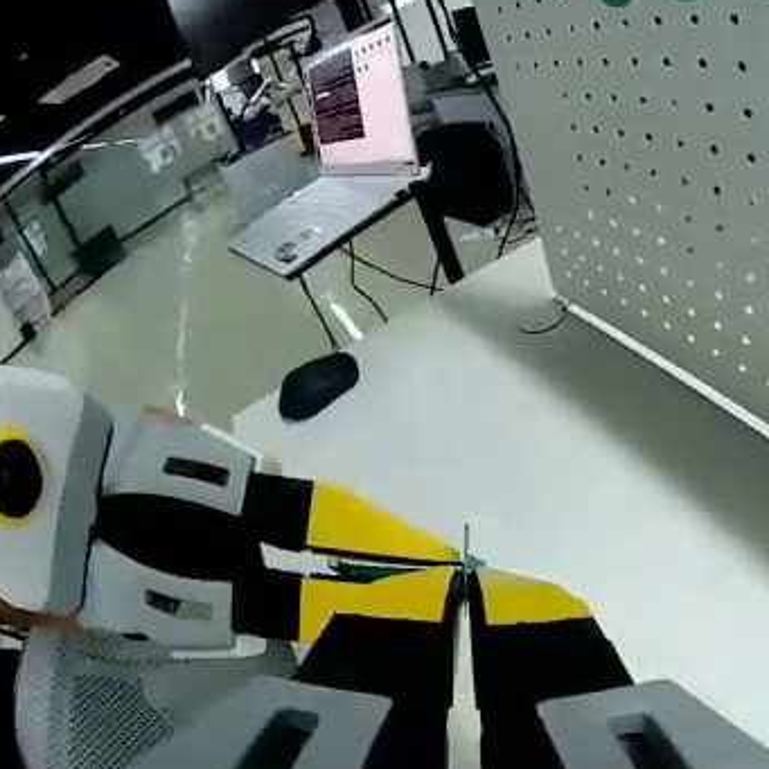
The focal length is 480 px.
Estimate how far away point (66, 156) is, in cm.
434.9
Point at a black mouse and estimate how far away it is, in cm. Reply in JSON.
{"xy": [314, 386], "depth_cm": 49.3}
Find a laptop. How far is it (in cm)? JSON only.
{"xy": [368, 163], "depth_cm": 73.6}
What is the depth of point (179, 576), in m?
0.119
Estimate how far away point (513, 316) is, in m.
0.521
